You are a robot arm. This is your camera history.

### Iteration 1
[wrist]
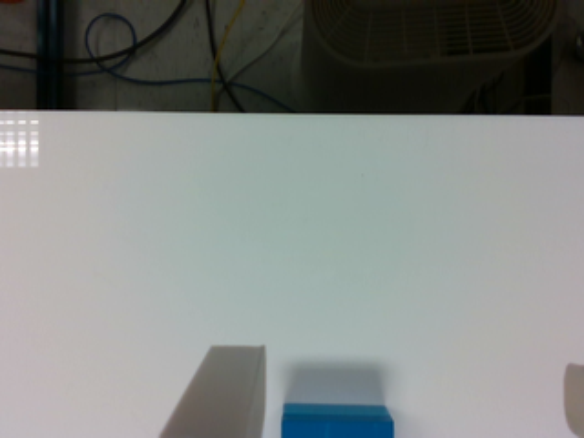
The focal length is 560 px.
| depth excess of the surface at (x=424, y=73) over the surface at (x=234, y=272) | 521 mm |

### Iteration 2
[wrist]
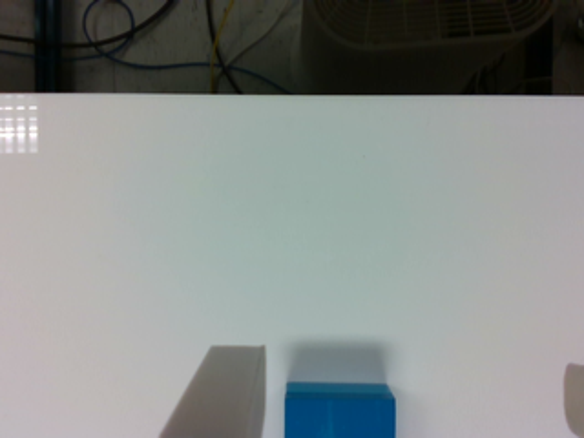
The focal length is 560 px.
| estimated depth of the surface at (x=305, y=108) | 366 mm |
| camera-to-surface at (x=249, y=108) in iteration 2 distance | 366 mm |
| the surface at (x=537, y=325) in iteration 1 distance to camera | 369 mm |
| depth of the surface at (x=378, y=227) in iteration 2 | 370 mm |
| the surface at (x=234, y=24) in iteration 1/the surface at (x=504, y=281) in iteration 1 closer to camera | the surface at (x=504, y=281) in iteration 1 |
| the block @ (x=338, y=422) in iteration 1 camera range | 340 mm |
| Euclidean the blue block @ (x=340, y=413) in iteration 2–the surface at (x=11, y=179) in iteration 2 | 258 mm |
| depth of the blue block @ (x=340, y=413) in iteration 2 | 345 mm |
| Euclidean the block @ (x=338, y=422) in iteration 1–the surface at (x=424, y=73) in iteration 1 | 677 mm |
